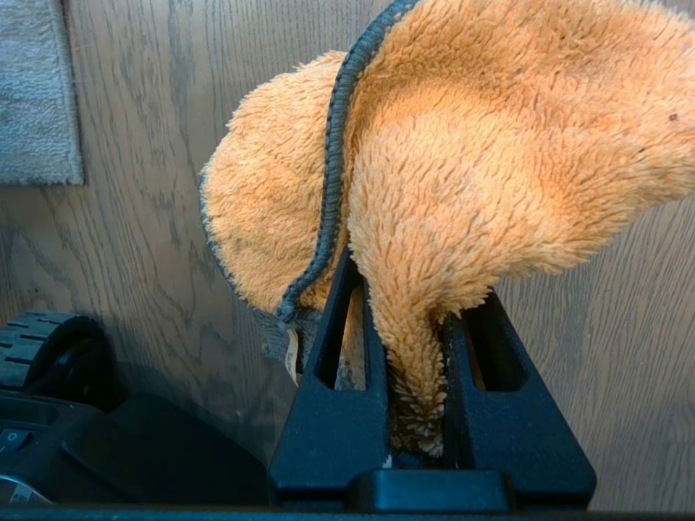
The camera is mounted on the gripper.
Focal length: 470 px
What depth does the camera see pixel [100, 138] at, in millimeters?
470 millimeters

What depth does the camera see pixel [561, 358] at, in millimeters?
512 millimeters

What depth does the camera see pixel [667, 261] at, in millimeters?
462 millimeters

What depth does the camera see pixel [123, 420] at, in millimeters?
440 millimeters

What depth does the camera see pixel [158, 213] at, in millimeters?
489 millimeters

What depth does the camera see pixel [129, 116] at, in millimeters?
461 millimeters

